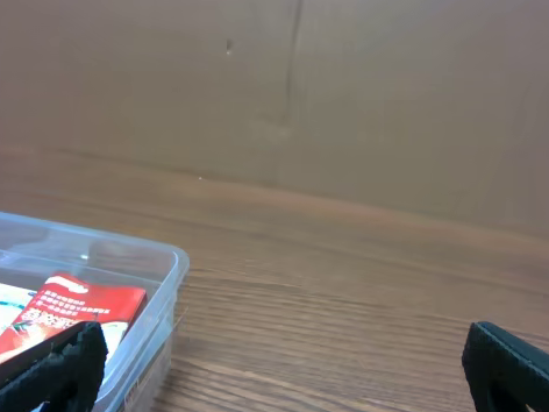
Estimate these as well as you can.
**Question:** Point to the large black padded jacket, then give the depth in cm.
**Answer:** not found

**Question:** Tell me how far into the scene the spot at (185, 363) sits, measured from the camera.
**Answer:** 30.9 centimeters

**Question:** Is the red packet farther from the camera than the spot at (378, 275), or is it the other way around?
**Answer:** the spot at (378, 275)

**Question:** depth from camera for the spot at (373, 284)
**Answer:** 43.4 centimeters

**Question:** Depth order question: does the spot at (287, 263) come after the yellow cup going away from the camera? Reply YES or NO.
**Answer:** not visible

